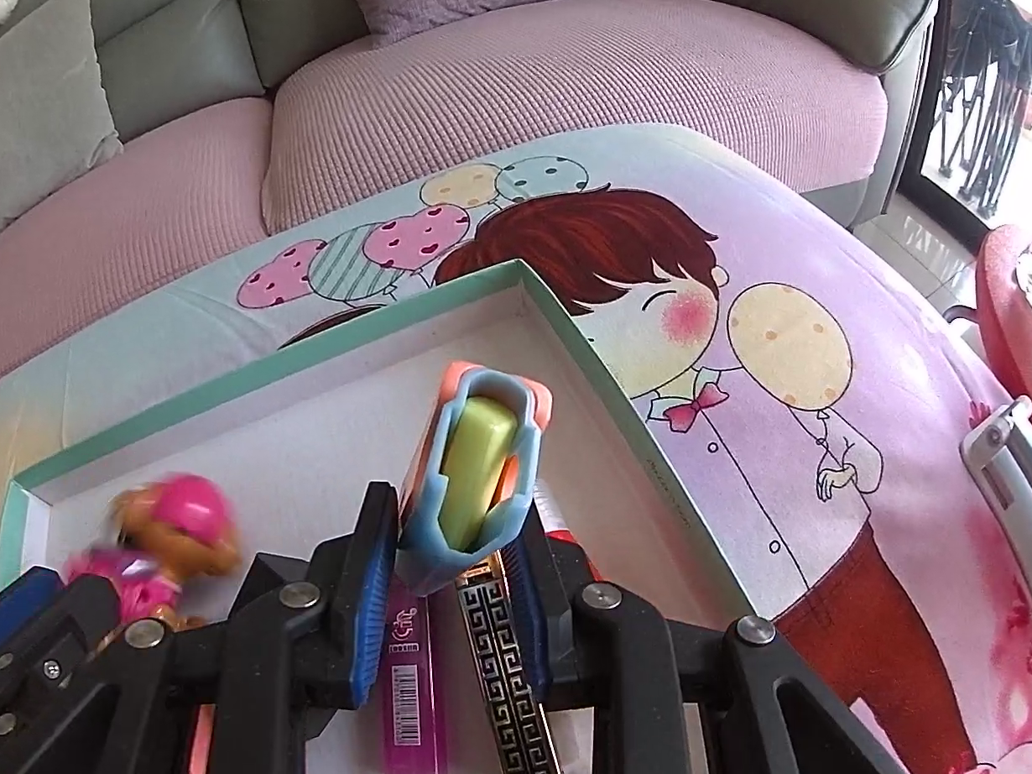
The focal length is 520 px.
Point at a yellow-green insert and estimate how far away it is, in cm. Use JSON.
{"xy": [473, 459], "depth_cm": 9.5}
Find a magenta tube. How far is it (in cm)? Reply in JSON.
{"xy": [410, 661], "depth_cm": 13.9}
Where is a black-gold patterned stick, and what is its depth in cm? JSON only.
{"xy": [507, 669], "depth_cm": 12.5}
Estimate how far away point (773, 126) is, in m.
0.41
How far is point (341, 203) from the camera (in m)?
0.40
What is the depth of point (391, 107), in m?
0.44
